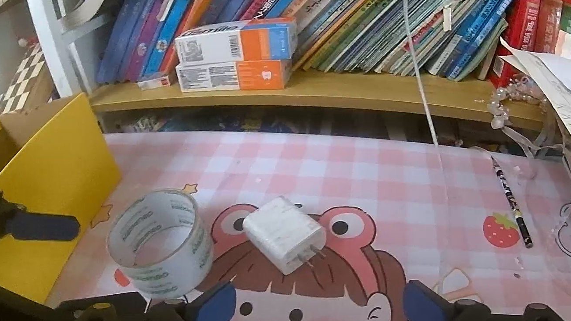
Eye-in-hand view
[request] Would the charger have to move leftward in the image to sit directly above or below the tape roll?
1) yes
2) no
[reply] 1) yes
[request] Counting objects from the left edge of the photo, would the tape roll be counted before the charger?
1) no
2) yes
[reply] 2) yes
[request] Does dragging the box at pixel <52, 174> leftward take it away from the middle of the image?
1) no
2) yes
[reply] 2) yes
